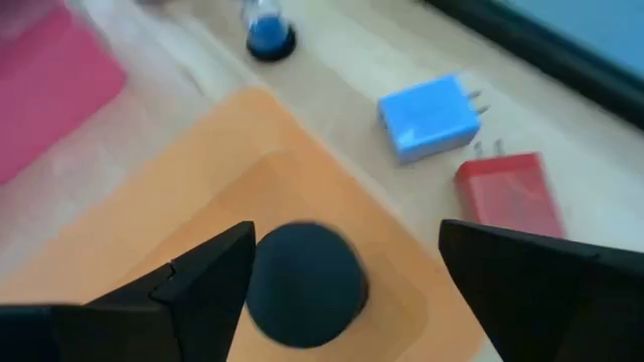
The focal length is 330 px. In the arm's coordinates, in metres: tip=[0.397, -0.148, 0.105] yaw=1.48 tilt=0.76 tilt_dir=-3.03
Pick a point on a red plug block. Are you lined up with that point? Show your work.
Red plug block: at (505, 194)
Going straight down, the gripper lands at: (355, 245)
Gap right in the picture ≈ 0.084 m
Gap up in the picture ≈ 0.041 m
Picture right, in the arm's axes = (cos(yaw), sin(yaw)) = (cos(1.48), sin(1.48)) = (0.091, 0.996)
Picture up, in the arm's axes = (-sin(yaw), cos(yaw)) = (-0.996, 0.091)
Move = gap right × picture right + gap up × picture up = 0.084 × (0.091, 0.996) + 0.041 × (-0.996, 0.091) = (-0.033, 0.087) m
Target = tip + move = (0.397, -0.148) + (-0.033, 0.087) = (0.364, -0.061) m
Distance to move = √((-0.033)² + 0.087²) = 0.093 m
Lined up (within 0.02 m)? 0.093 ≥ 0.02, so no
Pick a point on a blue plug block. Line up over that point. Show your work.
Blue plug block: at (430, 116)
Going straight down, the gripper lands at: (355, 245)
Gap right in the picture ≈ 0.047 m
Gap up in the picture ≈ 0.097 m
Picture right, in the arm's axes = (cos(yaw), sin(yaw)) = (cos(1.48), sin(1.48)) = (0.091, 0.996)
Picture up, in the arm's axes = (-sin(yaw), cos(yaw)) = (-0.996, 0.091)
Move = gap right × picture right + gap up × picture up = 0.047 × (0.091, 0.996) + 0.097 × (-0.996, 0.091) = (-0.092, 0.056) m
Target = tip + move = (0.397, -0.148) + (-0.092, 0.056) = (0.305, -0.092) m
Distance to move = √((-0.092)² + 0.056²) = 0.108 m
Already lined up (within 0.02 m)? 0.108 ≥ 0.02, so no
